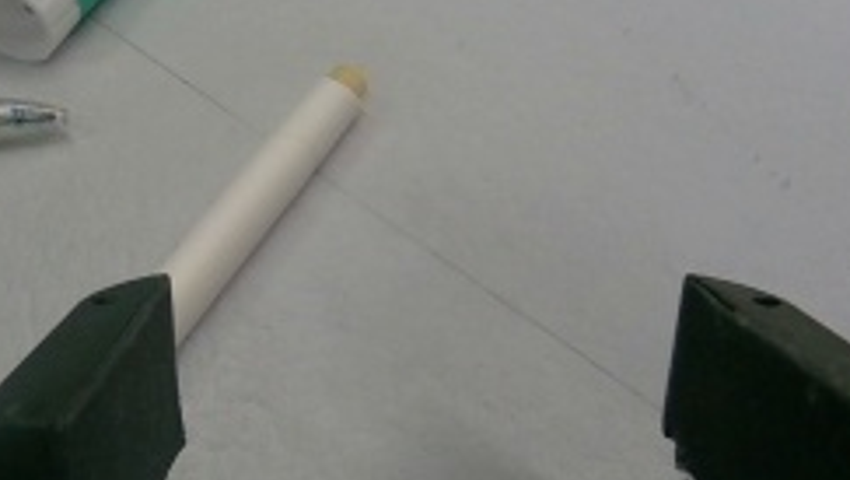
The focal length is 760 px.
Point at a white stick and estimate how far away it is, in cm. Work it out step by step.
Pixel: (264, 187)
Opposite edges: (235, 179), (282, 216)
Size in pixels = sqrt((282 - 235)**2 + (216 - 179)**2) = 60 px
Actual size ~ 1.2 cm
Distance from the camera = focal length * actual size / size in pixels = 760 * 1.2 / 60 = 15.2 cm
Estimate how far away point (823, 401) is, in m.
0.071
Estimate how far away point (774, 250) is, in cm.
16.4
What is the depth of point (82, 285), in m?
0.160
